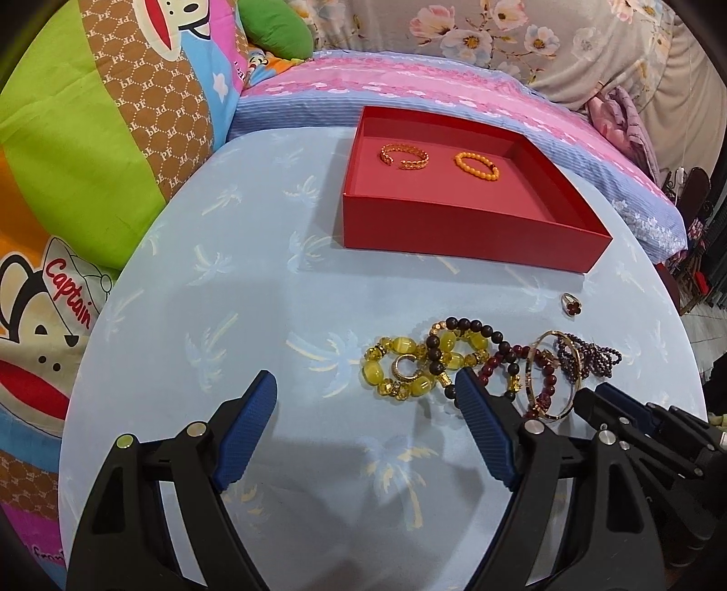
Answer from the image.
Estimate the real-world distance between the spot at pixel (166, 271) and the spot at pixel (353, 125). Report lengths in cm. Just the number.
37.2
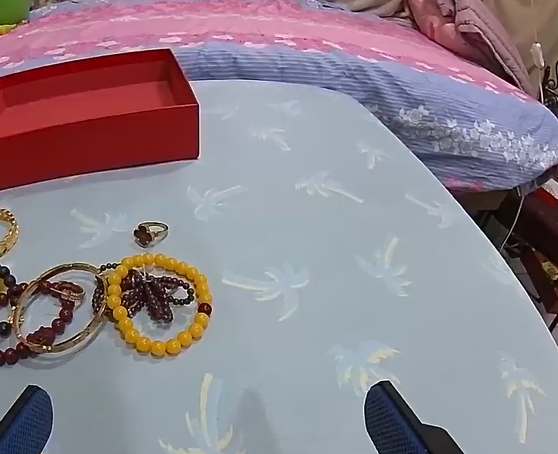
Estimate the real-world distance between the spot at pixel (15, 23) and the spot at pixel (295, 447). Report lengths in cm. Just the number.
116.2
